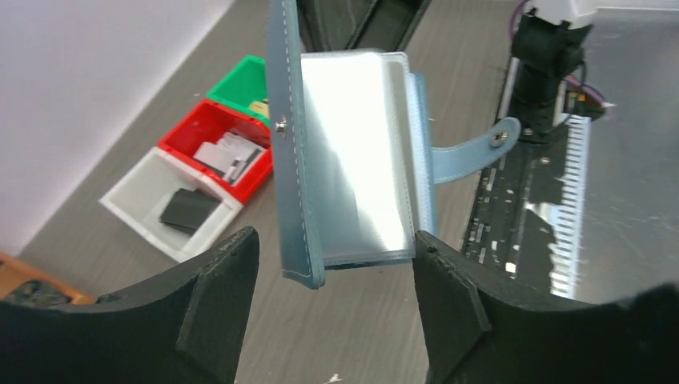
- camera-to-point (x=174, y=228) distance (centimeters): 54.7
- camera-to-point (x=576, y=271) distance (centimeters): 42.0
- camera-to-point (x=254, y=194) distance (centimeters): 57.5
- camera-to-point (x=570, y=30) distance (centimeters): 42.6
